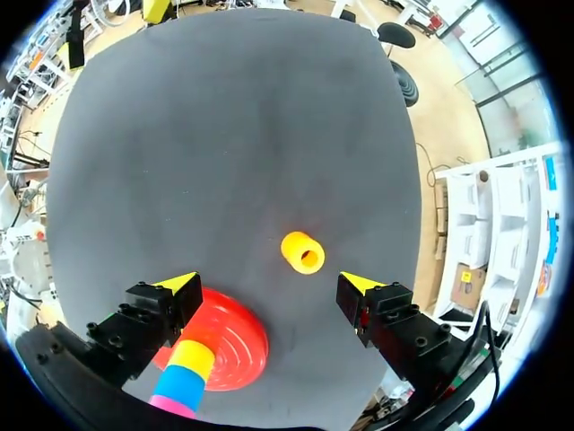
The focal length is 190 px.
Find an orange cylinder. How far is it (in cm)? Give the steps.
Pixel: (303, 253)
Opposite edges: (290, 264), (314, 241)
Size in the image = sqrt((314 - 290)^2 + (264 - 241)^2) = 33 px
Actual size ≈ 2.6 cm
Depth = focal length * actual size / size in the image = 190 * 2.6 / 33 = 15.0 cm
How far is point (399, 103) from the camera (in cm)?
20.9
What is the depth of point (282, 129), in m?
0.197
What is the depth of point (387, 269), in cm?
20.1
